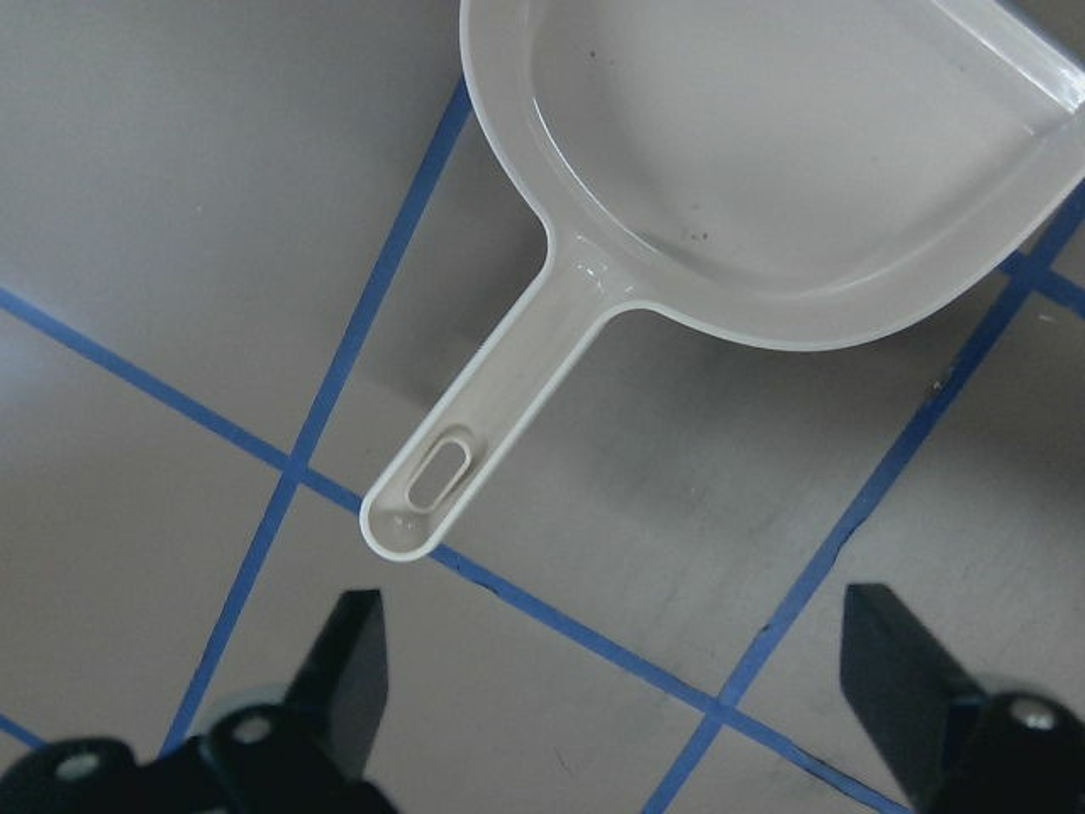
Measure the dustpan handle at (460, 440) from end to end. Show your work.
Physical size ~ 13.7 cm
Edges: (373, 550), (606, 256)
Apparent size = sqrt((606 - 373)**2 + (550 - 256)**2) = 375 px
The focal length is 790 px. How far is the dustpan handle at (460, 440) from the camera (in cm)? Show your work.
Depth = focal length * physical size / apparent size = 790 * 13.7 / 375 = 28.9 cm
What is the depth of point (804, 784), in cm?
38.7
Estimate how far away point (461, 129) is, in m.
0.335
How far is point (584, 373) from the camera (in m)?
0.354
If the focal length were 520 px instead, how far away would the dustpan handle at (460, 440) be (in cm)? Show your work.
Depth = focal length * physical size / apparent size = 520 * 13.7 / 375 = 19.0 cm
